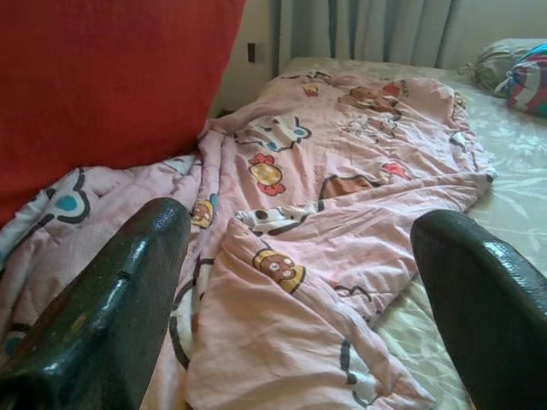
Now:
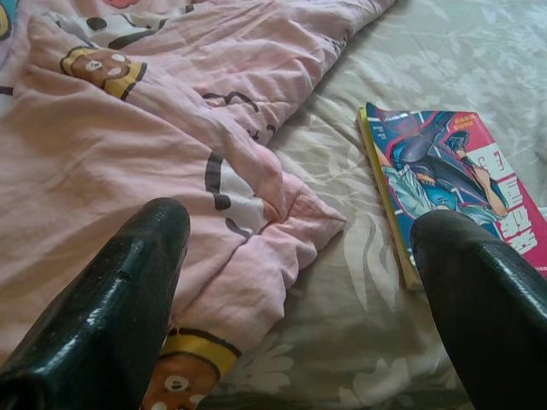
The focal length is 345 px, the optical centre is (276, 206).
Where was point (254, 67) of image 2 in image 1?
[367, 261]
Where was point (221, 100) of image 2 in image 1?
[347, 292]
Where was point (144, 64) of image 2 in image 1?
[304, 269]
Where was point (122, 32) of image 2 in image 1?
[278, 224]
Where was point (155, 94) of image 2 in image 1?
[311, 293]
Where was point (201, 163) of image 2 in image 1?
[337, 347]
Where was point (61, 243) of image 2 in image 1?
[250, 389]
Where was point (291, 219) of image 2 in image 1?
[394, 394]
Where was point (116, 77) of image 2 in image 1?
[288, 278]
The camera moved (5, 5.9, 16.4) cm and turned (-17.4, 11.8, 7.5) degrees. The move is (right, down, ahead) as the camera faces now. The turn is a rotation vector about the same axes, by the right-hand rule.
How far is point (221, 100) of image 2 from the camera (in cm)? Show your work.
In image 1: (347, 292)
Lens distortion: small
With the camera's turn undone = (347, 292) rotated by (17.4, -11.8, -7.5) degrees = (277, 180)
Disparity in y = 180 - 100 = 80 px
Pixels from centre = 180 - 206 = -26 px
Depth = (focal length * move down - pixels from centre * move ahead) / disparity = (345 * 5.9 - (-26) * 16.4) / 80 = (2035.5 - (-426.4)) / 80 = 2461.9 / 80 = 30.8 cm
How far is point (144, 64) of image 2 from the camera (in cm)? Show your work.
In image 1: (304, 269)
Lens distortion: small
With the camera's turn undone = (304, 269) rotated by (17.4, -11.8, -7.5) degrees = (233, 164)
Disparity in y = 164 - 64 = 100 px
Pixels from centre = 164 - 206 = -42 px
Depth = (focal length * move down - pixels from centre * move ahead) / disparity = (345 * 5.9 - (-42) * 16.4) / 100 = (2035.5 - (-688.8)) / 100 = 2724.3 / 100 = 27.2 cm
